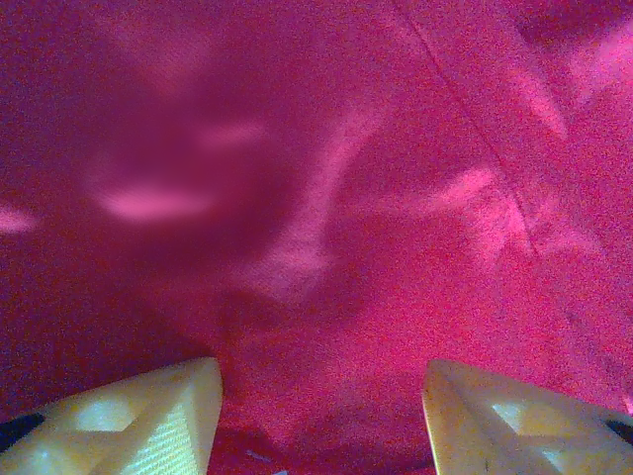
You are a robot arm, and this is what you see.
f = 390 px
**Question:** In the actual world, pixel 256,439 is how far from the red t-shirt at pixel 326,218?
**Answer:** ~0.064 meters

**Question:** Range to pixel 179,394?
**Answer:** ~0.071 meters

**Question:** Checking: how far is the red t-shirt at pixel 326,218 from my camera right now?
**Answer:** ~0.095 meters

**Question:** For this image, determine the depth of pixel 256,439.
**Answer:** ~0.105 meters

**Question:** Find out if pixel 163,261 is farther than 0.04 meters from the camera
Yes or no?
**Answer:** Yes

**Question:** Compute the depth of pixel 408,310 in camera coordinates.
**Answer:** ~0.111 meters

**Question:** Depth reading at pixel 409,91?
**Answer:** ~0.094 meters

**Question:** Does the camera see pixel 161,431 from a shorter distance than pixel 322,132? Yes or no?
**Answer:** Yes

